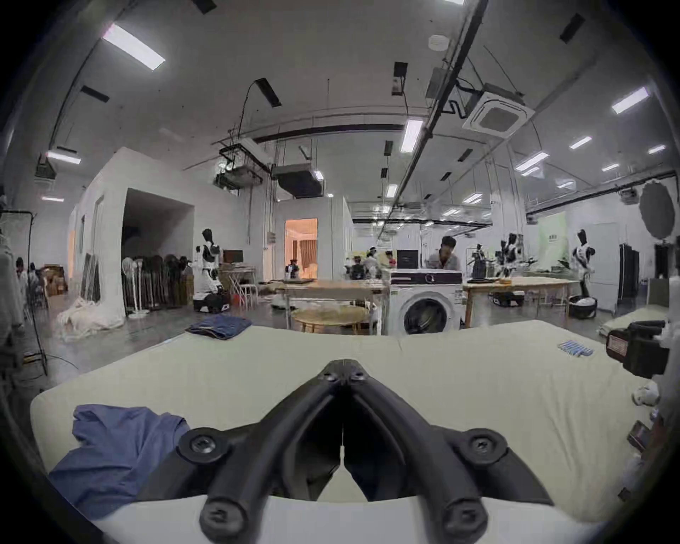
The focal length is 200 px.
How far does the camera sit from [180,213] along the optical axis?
3.893 m

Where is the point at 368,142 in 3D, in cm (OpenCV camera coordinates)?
(99.1, -463.7, 619.7)

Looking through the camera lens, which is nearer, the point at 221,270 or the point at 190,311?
the point at 190,311

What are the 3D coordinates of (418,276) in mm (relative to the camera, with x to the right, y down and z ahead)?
(565, 25, 1398)

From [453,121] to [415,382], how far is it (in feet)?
22.382

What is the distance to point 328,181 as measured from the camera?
888.8 cm

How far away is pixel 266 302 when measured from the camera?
14.405ft

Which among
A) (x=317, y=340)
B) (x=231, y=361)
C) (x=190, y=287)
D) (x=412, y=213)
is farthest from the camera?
(x=412, y=213)

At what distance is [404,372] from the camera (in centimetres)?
58.2

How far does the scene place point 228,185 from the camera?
525.3 cm

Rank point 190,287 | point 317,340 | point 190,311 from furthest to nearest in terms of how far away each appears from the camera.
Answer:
point 190,287
point 190,311
point 317,340

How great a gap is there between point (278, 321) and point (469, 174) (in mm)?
8200

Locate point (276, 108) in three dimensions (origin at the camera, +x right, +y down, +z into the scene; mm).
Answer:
(-1648, -4263, 3937)

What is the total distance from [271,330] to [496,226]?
734.5cm

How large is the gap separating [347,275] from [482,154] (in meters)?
7.411

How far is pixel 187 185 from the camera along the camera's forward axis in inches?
141.62

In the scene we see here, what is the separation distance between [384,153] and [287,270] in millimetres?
6265

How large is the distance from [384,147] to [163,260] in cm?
778.5

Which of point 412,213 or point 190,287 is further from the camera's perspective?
point 412,213

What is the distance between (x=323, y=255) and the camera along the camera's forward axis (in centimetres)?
645.4

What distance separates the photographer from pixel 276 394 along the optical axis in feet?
1.488

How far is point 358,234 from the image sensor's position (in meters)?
8.746

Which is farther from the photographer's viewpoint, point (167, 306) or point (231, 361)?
point (167, 306)
